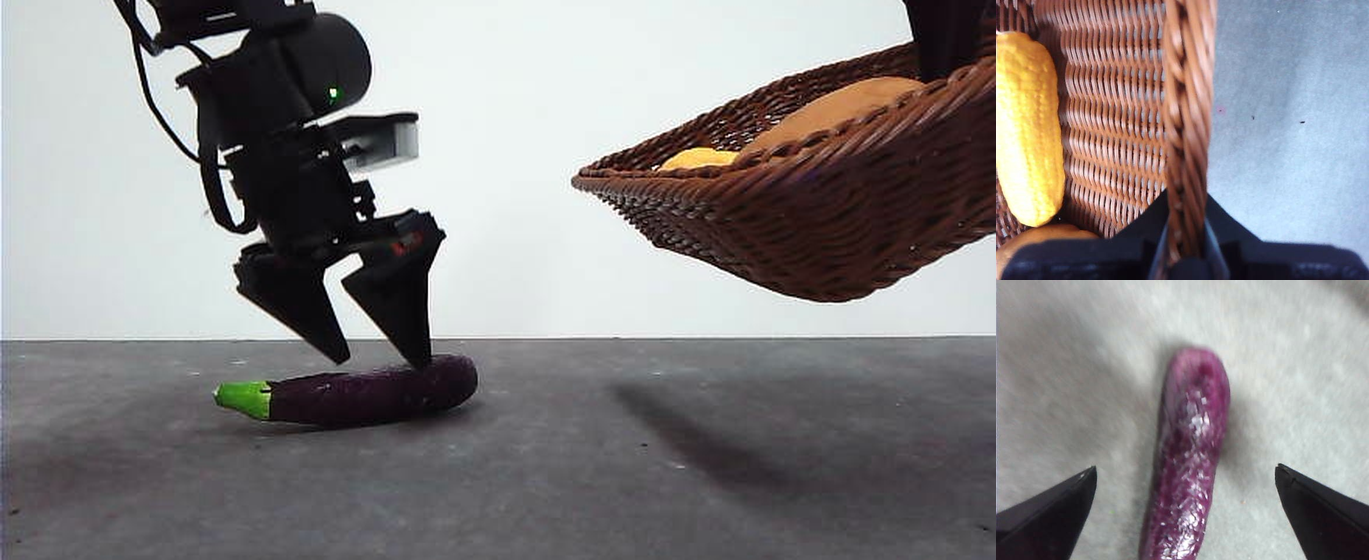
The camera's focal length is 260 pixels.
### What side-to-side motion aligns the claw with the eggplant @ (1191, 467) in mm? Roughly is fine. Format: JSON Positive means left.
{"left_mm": -3}

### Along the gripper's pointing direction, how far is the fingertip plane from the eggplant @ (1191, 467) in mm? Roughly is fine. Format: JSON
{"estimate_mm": 12}

